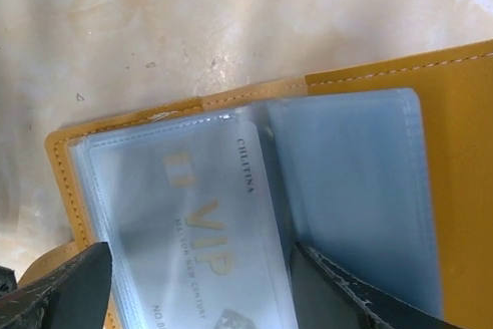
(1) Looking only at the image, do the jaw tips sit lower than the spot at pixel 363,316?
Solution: No.
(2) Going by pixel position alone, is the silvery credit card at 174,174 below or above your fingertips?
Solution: In the 2D image, the silvery credit card at 174,174 is above the fingertips.
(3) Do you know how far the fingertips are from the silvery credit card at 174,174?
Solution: The gap is 3.0 cm.
